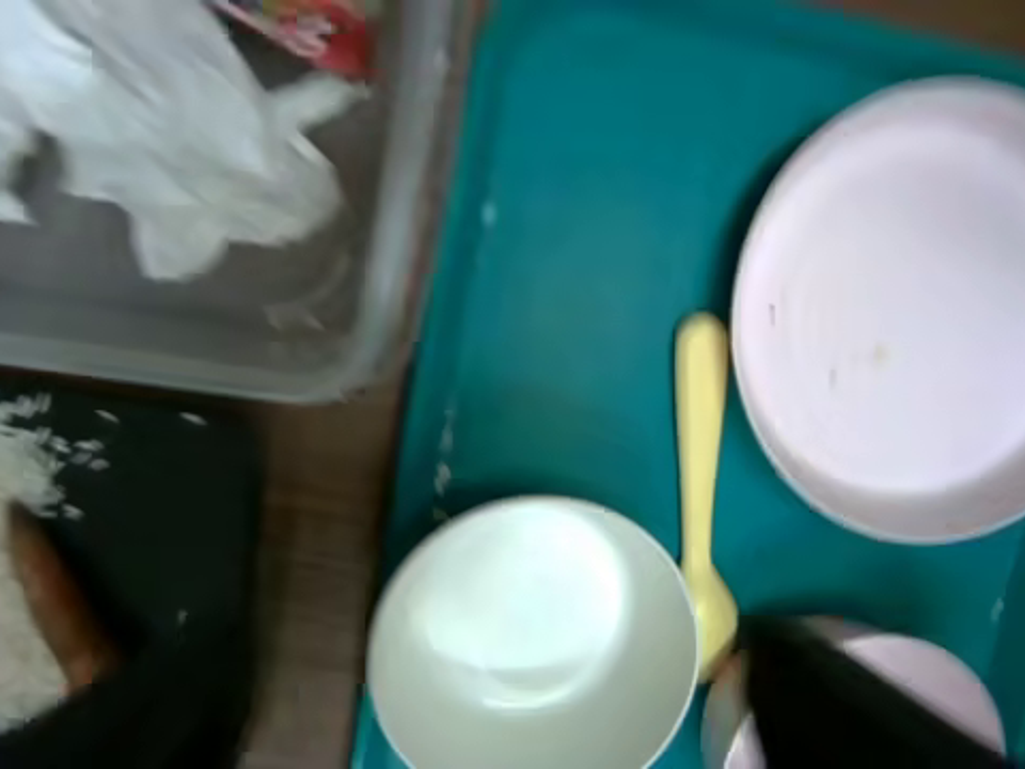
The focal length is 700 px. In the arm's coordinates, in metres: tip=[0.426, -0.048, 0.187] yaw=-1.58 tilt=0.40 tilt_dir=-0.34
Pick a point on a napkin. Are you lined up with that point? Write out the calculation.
Napkin: pixel (77, 129)
Going straight down, the gripper lands at: (436, 434)
Error right in the image ≈ -0.125 m
Error up in the image ≈ 0.110 m
Image right, in the arm's axes = (cos(yaw), sin(yaw)) = (cos(-1.58), sin(-1.58)) = (-0.009, -1.000)
Image up, in the arm's axes = (-sin(yaw), cos(yaw)) = (1.000, -0.009)
Move = error right * image right + error up * image up = -0.125 * (-0.009, -1.000) + 0.110 * (1.000, -0.009) = (0.111, 0.124) m
New position = tip + move = (0.426, -0.048) + (0.111, 0.124) = (0.537, 0.076) m
Distance to move = sqrt(0.111^2 + 0.124^2) = 0.166 m
Lined up (within 0.02 m)? 0.166 >= 0.02, so no
